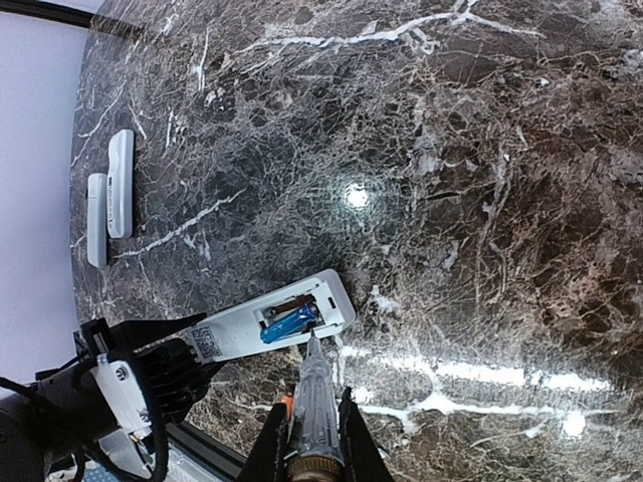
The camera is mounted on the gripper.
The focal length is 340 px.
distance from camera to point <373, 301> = 0.195 m
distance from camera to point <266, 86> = 0.237 m
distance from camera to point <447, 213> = 0.168 m
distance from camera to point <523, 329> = 0.145 m
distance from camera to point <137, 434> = 0.156 m
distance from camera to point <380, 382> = 0.194 m
